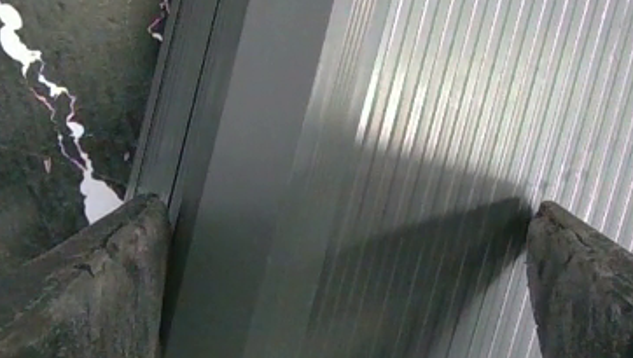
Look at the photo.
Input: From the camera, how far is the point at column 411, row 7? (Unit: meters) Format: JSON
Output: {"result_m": 0.128}
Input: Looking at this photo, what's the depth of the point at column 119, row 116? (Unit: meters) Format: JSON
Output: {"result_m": 0.213}
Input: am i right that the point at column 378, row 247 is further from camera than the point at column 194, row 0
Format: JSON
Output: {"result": false}
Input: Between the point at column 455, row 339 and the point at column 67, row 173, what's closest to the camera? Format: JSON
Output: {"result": "point at column 455, row 339"}
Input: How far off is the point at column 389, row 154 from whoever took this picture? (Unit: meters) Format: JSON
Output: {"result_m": 0.134}
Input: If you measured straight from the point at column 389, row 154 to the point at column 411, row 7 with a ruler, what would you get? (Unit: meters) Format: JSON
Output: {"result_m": 0.026}
